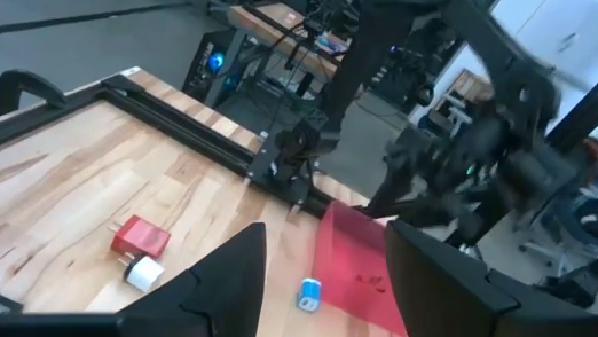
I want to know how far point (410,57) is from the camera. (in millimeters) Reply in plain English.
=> Point (410,57) sits 2319 mm from the camera.
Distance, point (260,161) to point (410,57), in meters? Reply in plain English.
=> The 3D distance between point (260,161) and point (410,57) comes to 1.883 m.
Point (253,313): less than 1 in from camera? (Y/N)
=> N
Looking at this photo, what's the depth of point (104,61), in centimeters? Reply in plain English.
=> From where the picture was taken, point (104,61) is about 269.8 cm away.
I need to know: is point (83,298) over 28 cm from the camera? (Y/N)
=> Y
